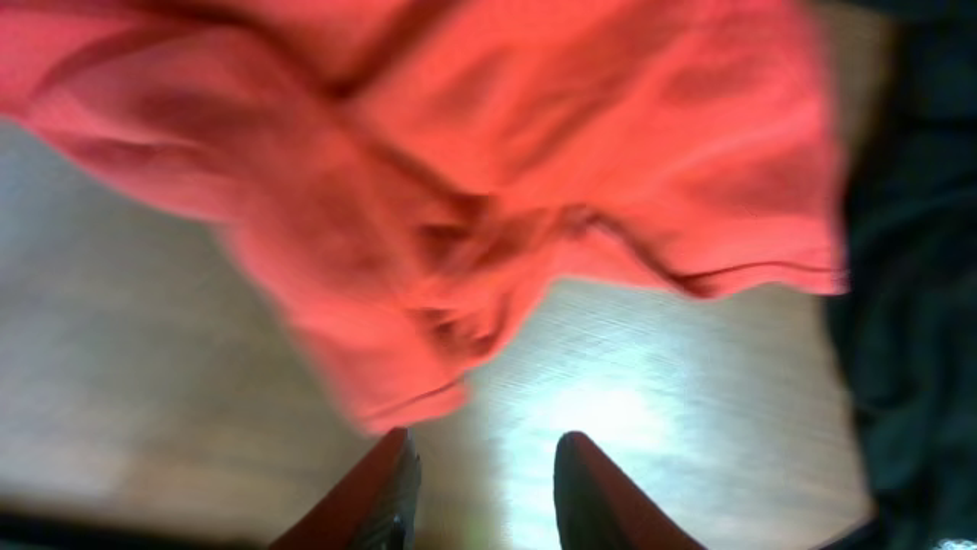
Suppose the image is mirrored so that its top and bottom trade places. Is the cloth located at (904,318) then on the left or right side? Right
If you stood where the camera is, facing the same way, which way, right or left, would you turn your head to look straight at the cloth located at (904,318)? Right
